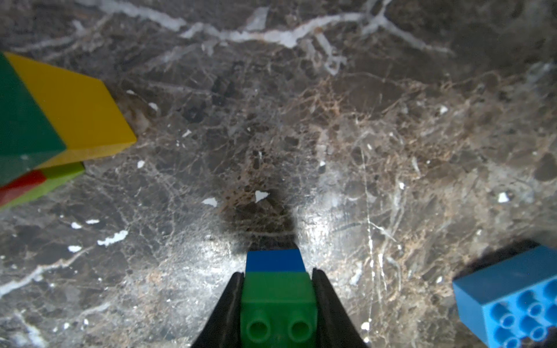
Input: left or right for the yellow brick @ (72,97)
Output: left
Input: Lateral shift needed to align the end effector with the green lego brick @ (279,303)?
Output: right: 2 mm
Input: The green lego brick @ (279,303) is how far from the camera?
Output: about 72 mm
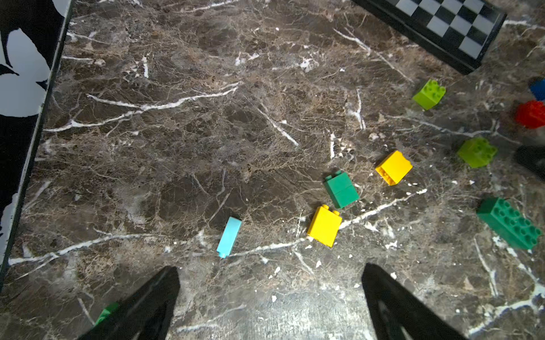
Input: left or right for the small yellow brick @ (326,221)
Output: right
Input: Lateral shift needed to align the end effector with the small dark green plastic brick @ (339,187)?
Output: right: 100 mm
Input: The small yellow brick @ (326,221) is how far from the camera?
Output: about 251 mm
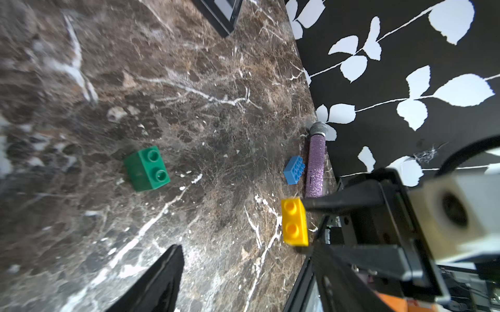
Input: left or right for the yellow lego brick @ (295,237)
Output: right
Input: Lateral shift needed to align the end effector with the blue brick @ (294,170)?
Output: right: 102 mm
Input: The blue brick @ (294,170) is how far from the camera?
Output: about 368 mm
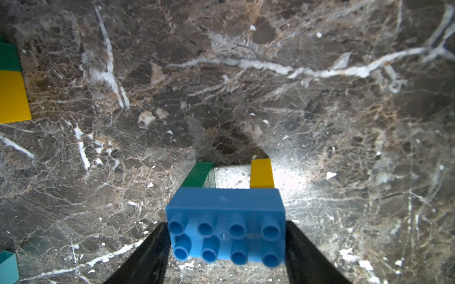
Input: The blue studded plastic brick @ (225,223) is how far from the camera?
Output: about 80 mm
